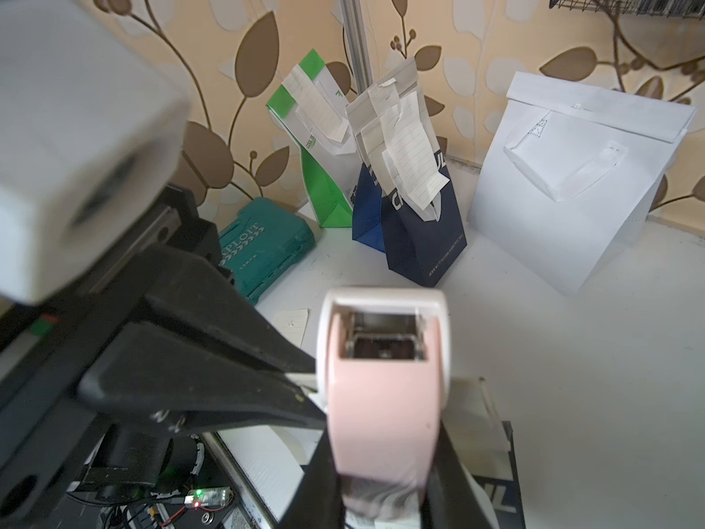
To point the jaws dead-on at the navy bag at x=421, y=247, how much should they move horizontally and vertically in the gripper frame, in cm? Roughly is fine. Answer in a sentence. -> The in-plane displacement from the gripper axis to the navy bag at x=421, y=247 amounts to 7 cm to the right and 11 cm down.
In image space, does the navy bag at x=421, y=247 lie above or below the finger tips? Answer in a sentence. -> The navy bag at x=421, y=247 appears above the finger tips in the picture.
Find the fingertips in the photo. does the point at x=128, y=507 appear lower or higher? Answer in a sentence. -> The point at x=128, y=507 is lower in the photo.
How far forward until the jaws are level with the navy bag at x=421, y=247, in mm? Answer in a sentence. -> Along the tool axis, the navy bag at x=421, y=247 sits beyond the tool tip by 368 mm.
